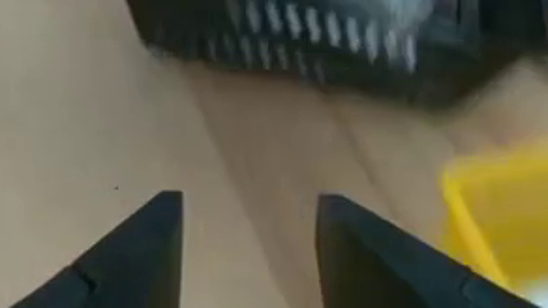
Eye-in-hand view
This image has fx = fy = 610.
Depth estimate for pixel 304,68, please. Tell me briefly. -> Estimated at 23.4 centimetres.
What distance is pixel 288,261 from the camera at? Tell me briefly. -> About 20.4 centimetres.
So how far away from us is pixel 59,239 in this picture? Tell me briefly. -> Looks like 19.3 centimetres.
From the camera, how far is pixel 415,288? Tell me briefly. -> Estimated at 7.4 centimetres.
